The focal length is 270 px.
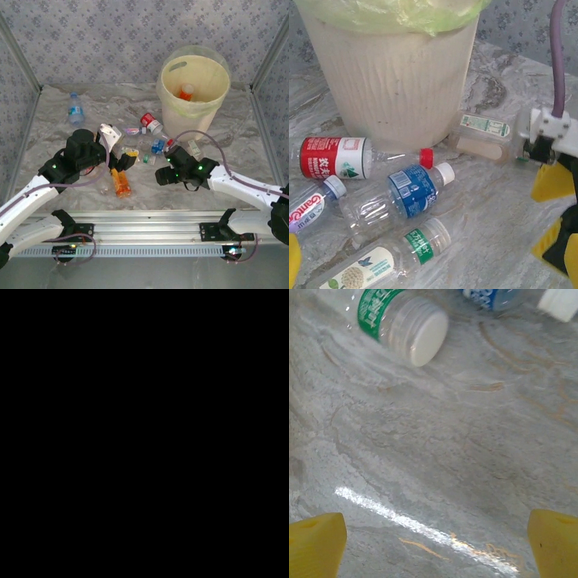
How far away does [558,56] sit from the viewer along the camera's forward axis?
189 mm

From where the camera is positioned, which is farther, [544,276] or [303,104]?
[303,104]

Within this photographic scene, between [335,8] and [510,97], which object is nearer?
[335,8]

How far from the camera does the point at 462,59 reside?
369 millimetres

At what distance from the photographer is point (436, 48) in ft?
1.013

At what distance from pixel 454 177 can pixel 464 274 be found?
0.130 m

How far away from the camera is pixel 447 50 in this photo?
0.323m

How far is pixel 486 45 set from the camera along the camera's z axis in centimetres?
71.2

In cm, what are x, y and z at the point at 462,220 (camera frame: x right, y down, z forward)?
(4.1, 10.8, 37.9)

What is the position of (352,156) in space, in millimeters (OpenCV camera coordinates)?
(-115, 16, 376)

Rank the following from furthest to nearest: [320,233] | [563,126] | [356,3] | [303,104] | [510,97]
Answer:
1. [510,97]
2. [303,104]
3. [320,233]
4. [356,3]
5. [563,126]

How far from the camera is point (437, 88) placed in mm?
365

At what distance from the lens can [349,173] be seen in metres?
0.384

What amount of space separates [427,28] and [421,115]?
0.139 metres

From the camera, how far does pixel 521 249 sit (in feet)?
1.164

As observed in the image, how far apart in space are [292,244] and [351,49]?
0.255m

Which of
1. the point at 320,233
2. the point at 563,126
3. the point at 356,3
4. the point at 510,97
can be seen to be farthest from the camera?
the point at 510,97

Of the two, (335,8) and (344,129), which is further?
(344,129)

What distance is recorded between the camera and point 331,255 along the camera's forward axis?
33.9 cm

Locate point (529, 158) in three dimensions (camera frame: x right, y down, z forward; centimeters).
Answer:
(7.8, 1.2, 21.8)

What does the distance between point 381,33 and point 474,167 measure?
25.9 cm

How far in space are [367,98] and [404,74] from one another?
6.6 centimetres

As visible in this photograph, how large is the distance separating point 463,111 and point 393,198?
0.198 metres
